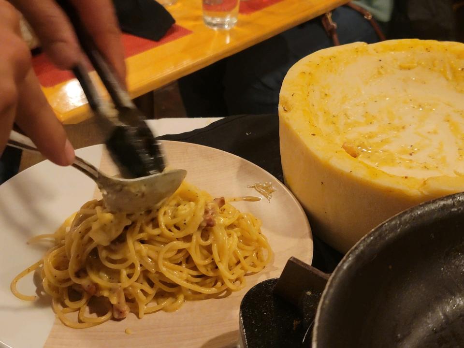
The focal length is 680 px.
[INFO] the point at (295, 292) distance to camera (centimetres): 45.5
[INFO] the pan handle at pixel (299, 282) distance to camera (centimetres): 44.7
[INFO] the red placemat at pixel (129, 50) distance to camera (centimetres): 95.3
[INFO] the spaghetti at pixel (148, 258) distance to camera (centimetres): 63.4
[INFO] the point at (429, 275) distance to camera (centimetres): 45.9
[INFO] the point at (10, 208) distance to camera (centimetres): 63.4
